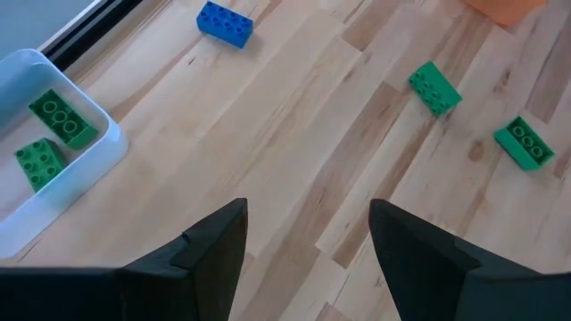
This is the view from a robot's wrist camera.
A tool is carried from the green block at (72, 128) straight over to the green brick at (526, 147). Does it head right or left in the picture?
right

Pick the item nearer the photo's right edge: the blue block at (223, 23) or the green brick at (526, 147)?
the green brick

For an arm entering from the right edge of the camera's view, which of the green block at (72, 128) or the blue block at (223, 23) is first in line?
the blue block

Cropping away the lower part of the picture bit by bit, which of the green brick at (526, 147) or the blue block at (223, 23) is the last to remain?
the blue block

